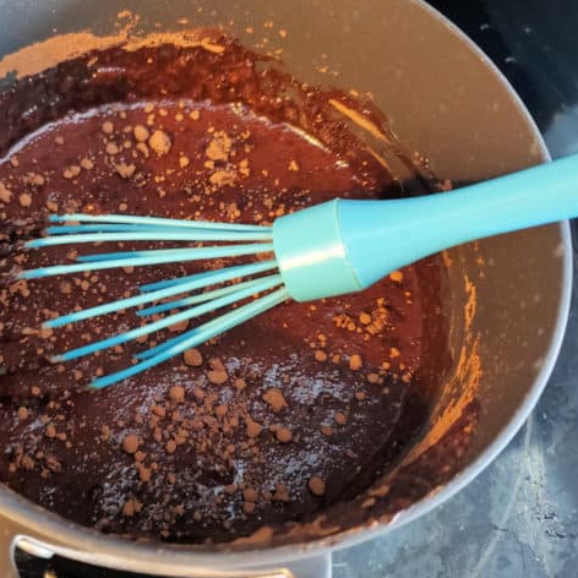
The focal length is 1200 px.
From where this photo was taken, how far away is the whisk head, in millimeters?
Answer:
306
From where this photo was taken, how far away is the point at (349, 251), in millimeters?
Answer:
289
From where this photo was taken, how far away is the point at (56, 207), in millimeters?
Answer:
340
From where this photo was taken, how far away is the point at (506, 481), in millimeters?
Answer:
305
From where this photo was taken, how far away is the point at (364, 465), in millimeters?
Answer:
310
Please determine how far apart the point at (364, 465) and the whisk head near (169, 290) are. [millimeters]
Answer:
68
